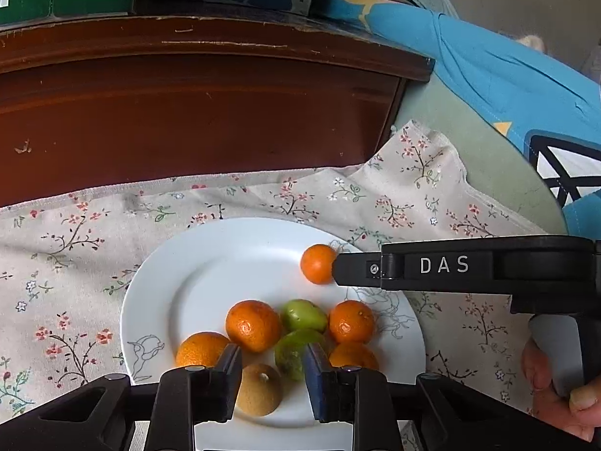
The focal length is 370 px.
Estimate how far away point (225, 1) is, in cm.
40.2
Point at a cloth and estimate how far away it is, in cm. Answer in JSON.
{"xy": [1, 305], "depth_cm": 20.5}
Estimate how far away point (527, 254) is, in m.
0.101
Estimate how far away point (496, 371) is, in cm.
24.0
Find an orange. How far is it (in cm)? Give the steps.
Location: (253, 327)
Edge pixels: (230, 309), (277, 341)
Apparent size = sqrt((277 - 230)^2 + (341 - 309)^2) = 57 px
Actual size ≈ 3.3 cm
Depth = focal length * actual size / apparent size = 370 * 3.3 / 57 = 21.4 cm
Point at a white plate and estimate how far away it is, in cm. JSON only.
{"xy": [182, 292], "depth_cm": 24.1}
